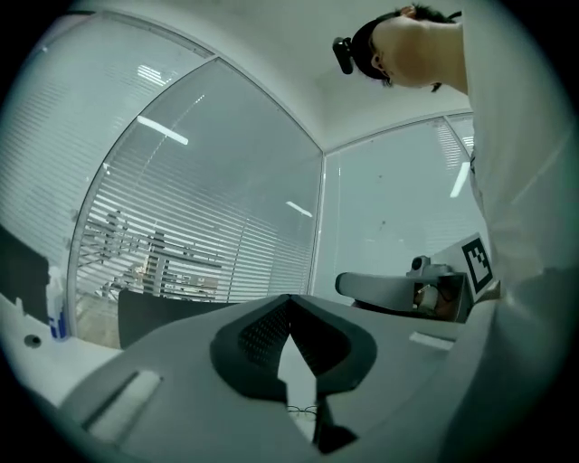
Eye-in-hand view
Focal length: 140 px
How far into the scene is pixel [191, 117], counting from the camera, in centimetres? 46.0 cm
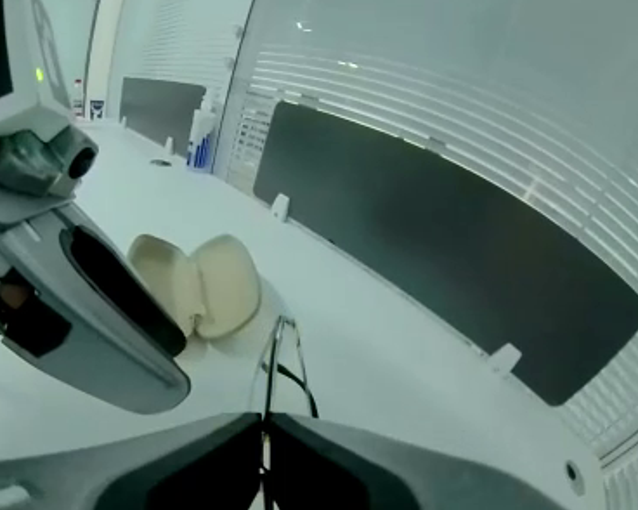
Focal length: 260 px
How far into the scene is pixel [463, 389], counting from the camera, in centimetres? 34.4 cm
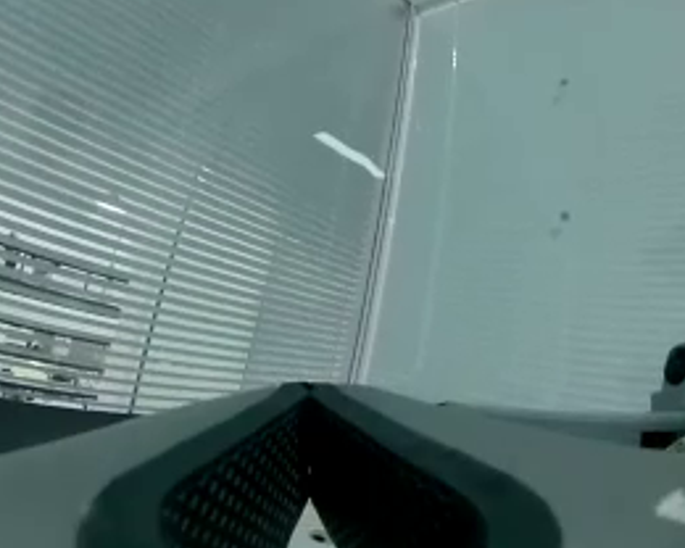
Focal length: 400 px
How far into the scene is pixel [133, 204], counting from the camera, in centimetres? 64.4 cm
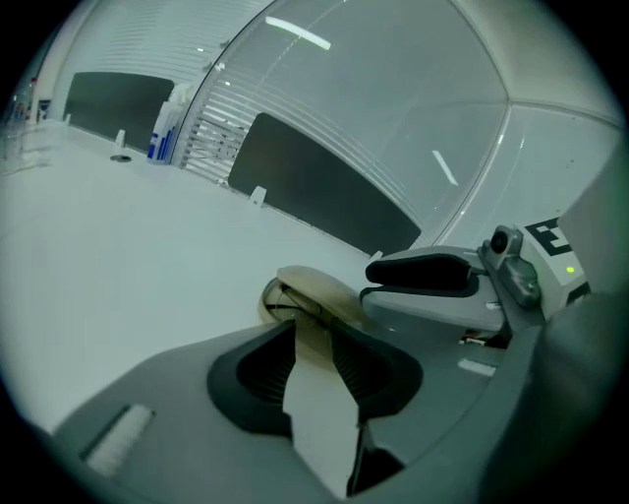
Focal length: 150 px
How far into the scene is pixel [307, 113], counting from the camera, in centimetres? 36.3 cm
